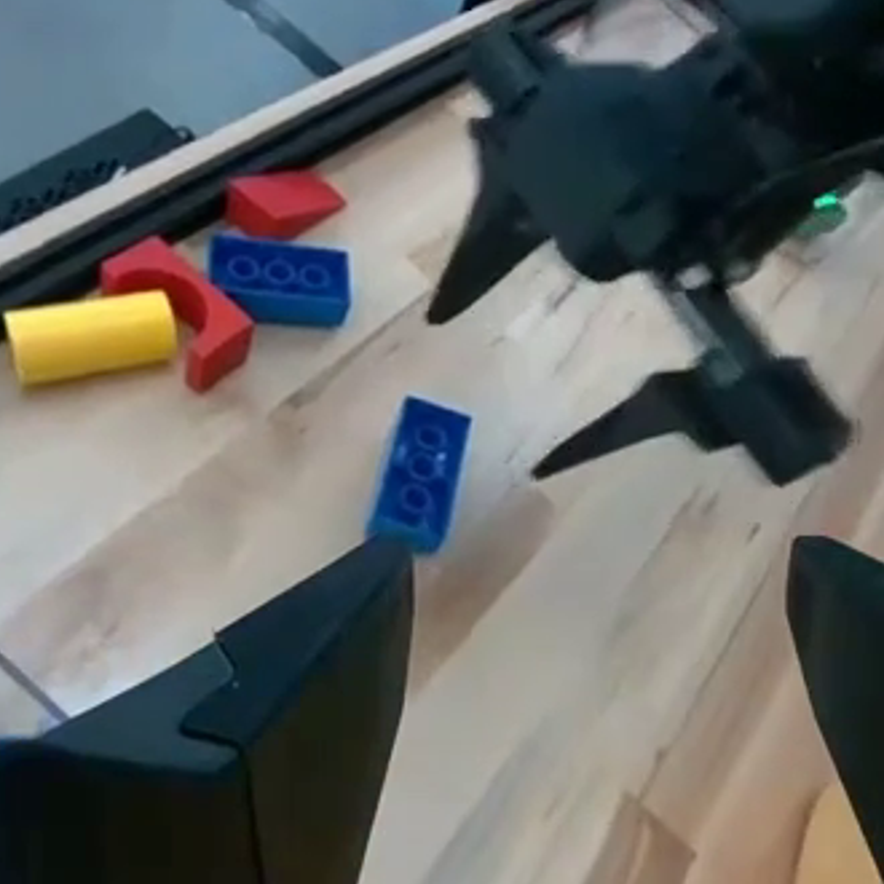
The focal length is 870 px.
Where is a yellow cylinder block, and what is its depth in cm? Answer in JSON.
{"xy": [105, 336], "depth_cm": 34.9}
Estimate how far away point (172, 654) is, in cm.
32.2
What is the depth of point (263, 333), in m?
0.407
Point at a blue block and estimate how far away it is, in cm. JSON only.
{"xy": [427, 446], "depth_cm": 38.5}
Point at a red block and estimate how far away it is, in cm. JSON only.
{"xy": [148, 269], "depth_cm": 36.6}
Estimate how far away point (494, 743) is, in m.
0.350
